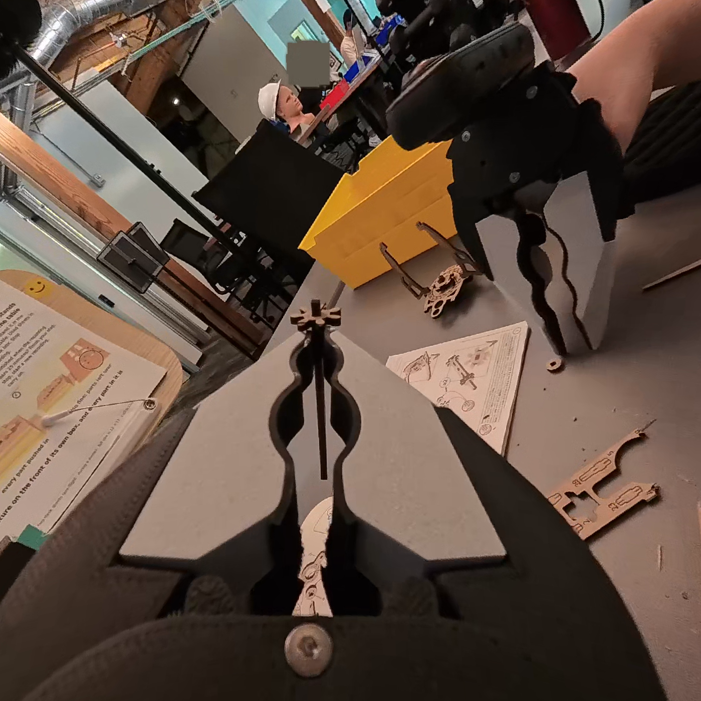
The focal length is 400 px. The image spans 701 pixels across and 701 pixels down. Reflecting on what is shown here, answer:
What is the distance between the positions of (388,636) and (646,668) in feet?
0.110

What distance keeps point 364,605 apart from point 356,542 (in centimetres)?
19.8

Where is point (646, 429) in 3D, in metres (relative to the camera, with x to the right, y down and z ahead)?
(0.146, 0.041, 0.212)

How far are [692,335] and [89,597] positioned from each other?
284 mm

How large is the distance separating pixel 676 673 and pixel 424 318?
0.317 metres

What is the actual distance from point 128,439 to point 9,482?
0.320 feet

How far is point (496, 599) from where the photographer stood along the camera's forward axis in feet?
0.194

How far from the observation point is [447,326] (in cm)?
38.7

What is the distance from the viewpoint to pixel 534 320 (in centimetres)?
27.5

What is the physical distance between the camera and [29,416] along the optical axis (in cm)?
35.2

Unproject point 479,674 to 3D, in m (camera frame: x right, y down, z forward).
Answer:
(0.015, 0.039, 0.047)

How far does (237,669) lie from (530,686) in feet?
0.113

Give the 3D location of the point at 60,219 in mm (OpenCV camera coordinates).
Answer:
(-3071, -1356, 4078)

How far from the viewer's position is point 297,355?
0.116m

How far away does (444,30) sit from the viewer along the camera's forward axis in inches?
37.68

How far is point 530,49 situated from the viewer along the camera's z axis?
0.799 feet

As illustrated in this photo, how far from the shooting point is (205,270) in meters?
3.213

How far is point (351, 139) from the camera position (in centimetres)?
467.7
